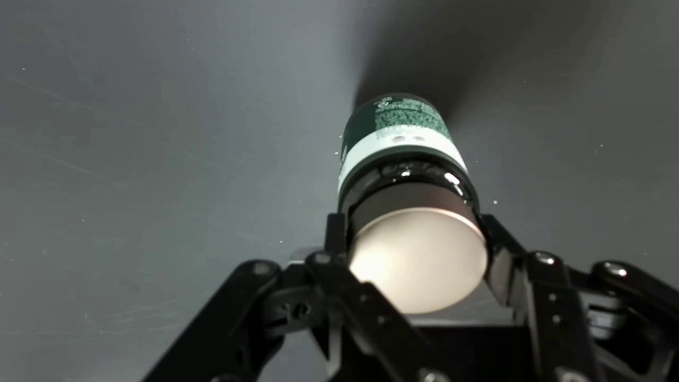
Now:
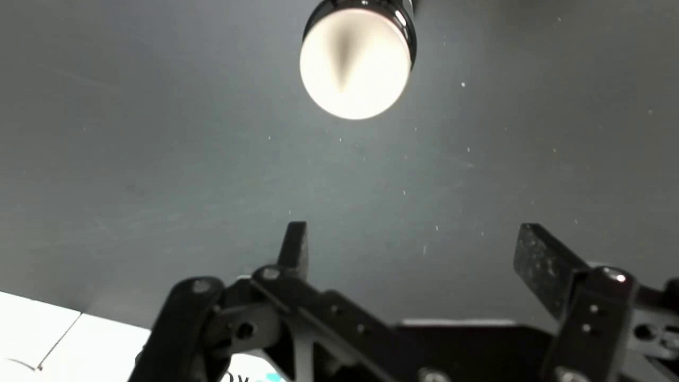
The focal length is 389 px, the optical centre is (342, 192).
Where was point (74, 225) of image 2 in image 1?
[59, 314]
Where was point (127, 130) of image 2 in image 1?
[128, 224]
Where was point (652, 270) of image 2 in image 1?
out of view
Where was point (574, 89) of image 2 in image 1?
[616, 215]
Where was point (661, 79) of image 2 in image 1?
out of view
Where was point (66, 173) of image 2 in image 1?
[57, 261]
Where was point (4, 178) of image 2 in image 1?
out of view
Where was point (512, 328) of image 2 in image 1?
on the gripper
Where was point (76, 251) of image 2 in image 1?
[57, 340]
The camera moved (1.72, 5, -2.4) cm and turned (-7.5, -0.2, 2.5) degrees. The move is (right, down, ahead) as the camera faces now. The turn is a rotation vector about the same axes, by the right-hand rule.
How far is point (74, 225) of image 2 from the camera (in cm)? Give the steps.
In image 1: (59, 314)
Lens distortion: small
With the camera's turn undone = (59, 314) rotated by (7.5, 0.2, -2.5) degrees = (75, 271)
Parallax in y = 271 - 225 = 46 px
Pixels from centre = 271 - 192 = 79 px
Depth = (focal length × move down - pixels from centre × move ahead) / parallax = (389 × 5 - 79 × (-2.4)) / 46 = (1945 - (-189.6)) / 46 = 2134.6 / 46 = 46.4 cm
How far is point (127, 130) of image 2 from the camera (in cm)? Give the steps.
In image 1: (128, 224)
Lens distortion: small
With the camera's turn undone = (128, 224) rotated by (7.5, 0.2, -2.5) degrees = (131, 182)
Parallax in y = 182 - 130 = 52 px
Pixels from centre = 182 - 192 = -10 px
Depth = (focal length × move down - pixels from centre × move ahead) / parallax = (389 × 5 - (-10) × (-2.4)) / 52 = (1945 - 24) / 52 = 1921 / 52 = 36.9 cm
